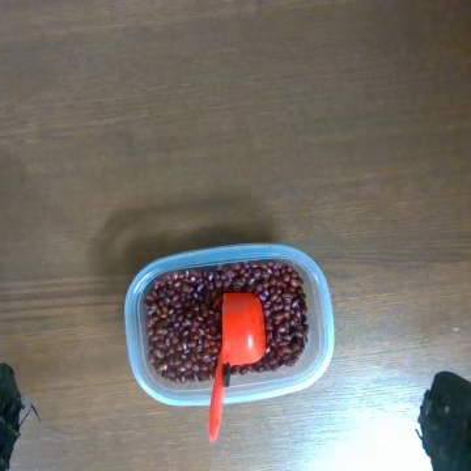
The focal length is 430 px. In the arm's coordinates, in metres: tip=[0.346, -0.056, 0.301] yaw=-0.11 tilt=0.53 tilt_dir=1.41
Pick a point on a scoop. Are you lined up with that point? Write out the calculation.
Scoop: pixel (244, 318)
Where the gripper would land: (218, 308)
Gap right in the picture ~ 0.020 m
Gap up in the picture ~ -0.006 m
Picture right, in the arm's axes = (cos(yaw), sin(yaw)) = (cos(-0.11), sin(-0.11)) = (0.994, -0.110)
Picture up, in the arm's axes = (-sin(yaw), cos(yaw)) = (0.110, 0.994)
Move = gap right * picture right + gap up * picture up = 0.020 * (0.994, -0.110) + (-0.006) * (0.110, 0.994) = (0.019, -0.008) m
Target = tip + move = (0.346, -0.056) + (0.019, -0.008) = (0.365, -0.064) m
Length of the move = sqrt(0.019**2 + (-0.008)**2) = 0.021 m
Lined up (within 0.02 m)? 0.021 >= 0.02, so no
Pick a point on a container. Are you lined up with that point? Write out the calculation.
Container: pixel (254, 386)
Where the gripper would land: (218, 308)
Gap right in the picture ~ 0.029 m
Gap up in the picture ~ -0.059 m
Picture right, in the arm's axes = (cos(yaw), sin(yaw)) = (cos(-0.11), sin(-0.11)) = (0.994, -0.110)
Picture up, in the arm's axes = (-sin(yaw), cos(yaw)) = (0.110, 0.994)
Move = gap right * picture right + gap up * picture up = 0.029 * (0.994, -0.110) + (-0.059) * (0.110, 0.994) = (0.022, -0.062) m
Target = tip + move = (0.346, -0.056) + (0.022, -0.062) = (0.368, -0.118) m
Length of the move = sqrt(0.022**2 + (-0.062)**2) = 0.066 m
Lined up (within 0.02 m)? 0.066 >= 0.02, so no
